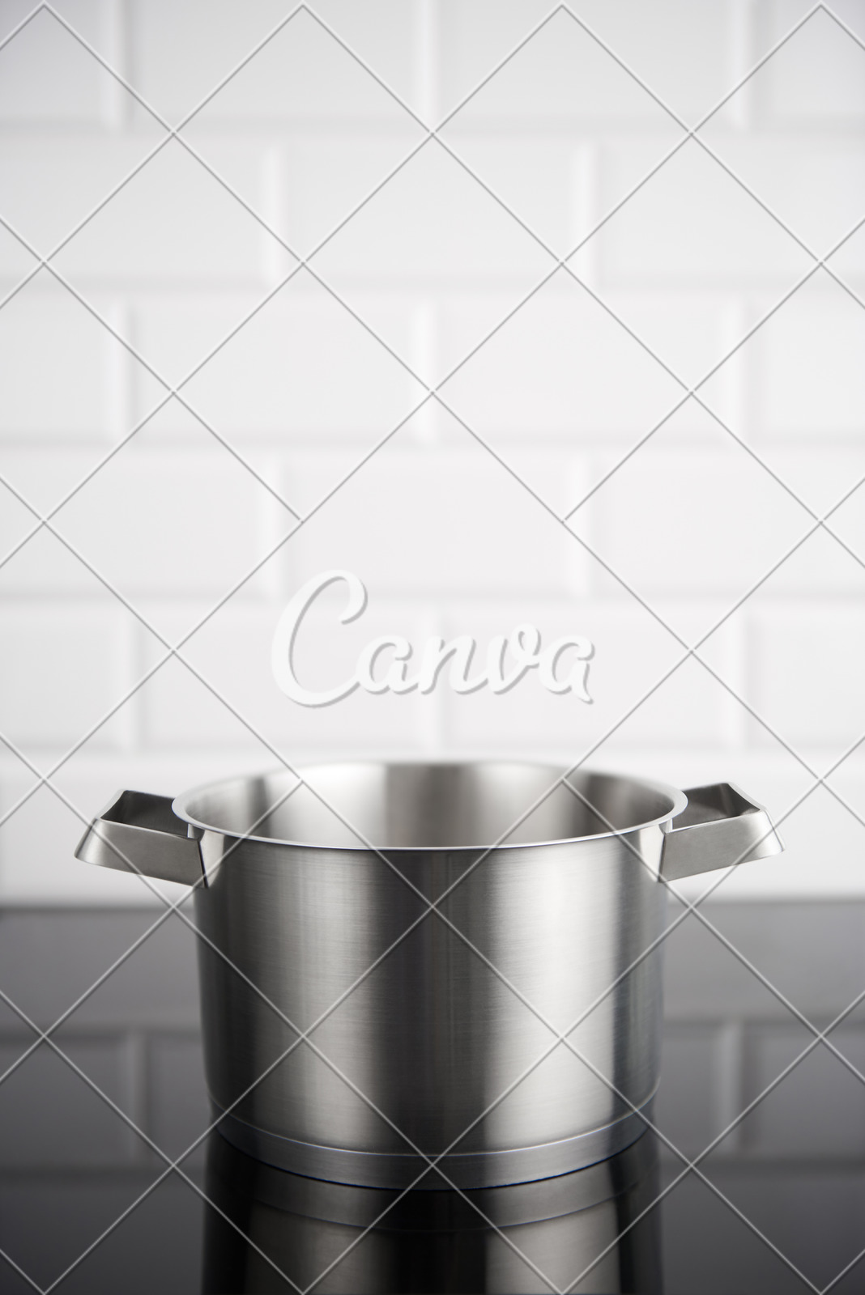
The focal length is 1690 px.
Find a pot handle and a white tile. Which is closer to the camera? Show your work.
Pot handle: at (142, 839), depth ≈ 66.9 cm
White tile: at (266, 701), depth ≈ 97.6 cm
Comparison: 66.9 < 97.6
Closer to the camera: pot handle
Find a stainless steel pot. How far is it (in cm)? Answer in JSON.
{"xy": [432, 964], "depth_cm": 61.5}
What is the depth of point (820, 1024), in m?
0.796
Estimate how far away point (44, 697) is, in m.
0.982
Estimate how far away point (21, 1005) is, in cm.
81.7
